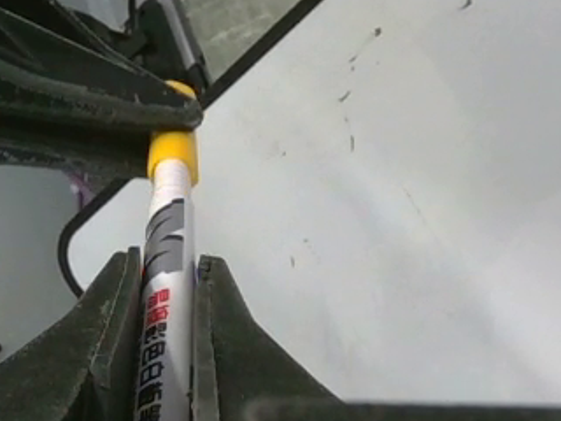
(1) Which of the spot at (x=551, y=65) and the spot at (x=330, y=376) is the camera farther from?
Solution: spot at (x=330, y=376)
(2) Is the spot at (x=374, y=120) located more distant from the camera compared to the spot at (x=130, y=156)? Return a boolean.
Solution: True
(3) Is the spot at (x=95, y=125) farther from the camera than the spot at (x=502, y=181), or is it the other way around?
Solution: spot at (x=502, y=181)
